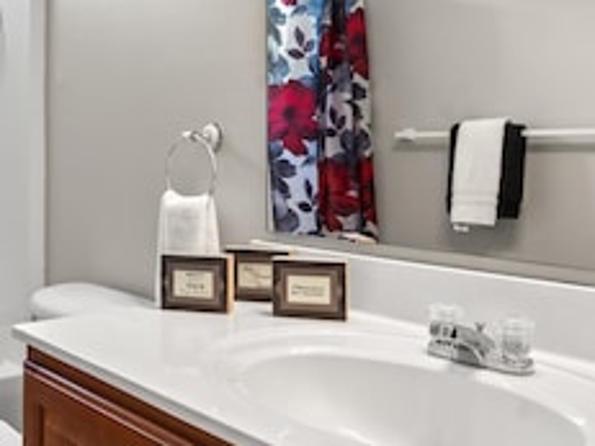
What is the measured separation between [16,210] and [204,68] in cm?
94

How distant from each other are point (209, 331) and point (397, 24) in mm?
661

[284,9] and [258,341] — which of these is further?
[284,9]

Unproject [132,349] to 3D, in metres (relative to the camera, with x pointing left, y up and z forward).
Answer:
(0.26, -0.19, 1.12)

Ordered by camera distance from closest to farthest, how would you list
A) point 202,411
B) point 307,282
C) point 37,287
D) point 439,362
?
point 202,411 < point 439,362 < point 307,282 < point 37,287

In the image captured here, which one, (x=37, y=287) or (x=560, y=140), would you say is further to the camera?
(x=37, y=287)

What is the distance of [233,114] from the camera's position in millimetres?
1647

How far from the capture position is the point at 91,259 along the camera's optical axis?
2033 millimetres

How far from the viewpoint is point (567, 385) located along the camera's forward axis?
3.50 ft

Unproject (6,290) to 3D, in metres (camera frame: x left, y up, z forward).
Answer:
(0.98, -0.22, 2.30)

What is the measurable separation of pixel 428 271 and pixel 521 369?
0.83 ft

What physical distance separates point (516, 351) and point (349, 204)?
46 centimetres

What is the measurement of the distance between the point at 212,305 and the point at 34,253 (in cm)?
105

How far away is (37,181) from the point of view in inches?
85.2

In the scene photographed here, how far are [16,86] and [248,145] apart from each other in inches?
40.6

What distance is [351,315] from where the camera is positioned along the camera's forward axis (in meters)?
1.39

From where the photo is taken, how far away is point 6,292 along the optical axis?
230 cm

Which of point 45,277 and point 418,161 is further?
point 45,277

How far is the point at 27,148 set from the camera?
2.16 metres

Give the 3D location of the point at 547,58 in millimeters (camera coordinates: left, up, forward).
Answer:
(-374, 262, 1181)

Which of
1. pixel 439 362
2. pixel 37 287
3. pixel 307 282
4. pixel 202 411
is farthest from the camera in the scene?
pixel 37 287

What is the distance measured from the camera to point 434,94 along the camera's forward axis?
52.5 inches

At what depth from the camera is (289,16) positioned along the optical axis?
4.94 ft
